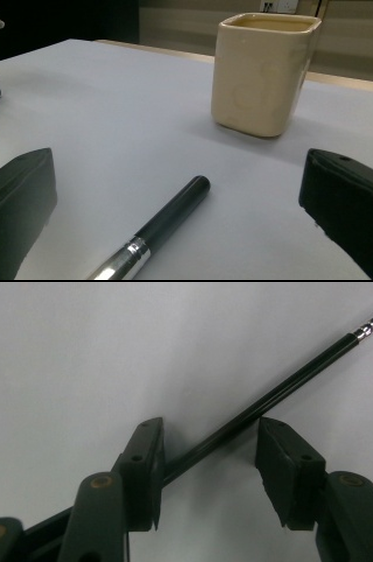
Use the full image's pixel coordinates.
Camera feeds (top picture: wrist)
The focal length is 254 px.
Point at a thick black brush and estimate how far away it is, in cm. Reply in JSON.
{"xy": [165, 222], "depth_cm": 17.4}
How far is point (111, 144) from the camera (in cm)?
27.5
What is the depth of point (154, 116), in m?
0.321
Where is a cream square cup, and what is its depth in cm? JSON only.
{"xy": [263, 72], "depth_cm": 22.9}
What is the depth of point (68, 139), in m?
0.287
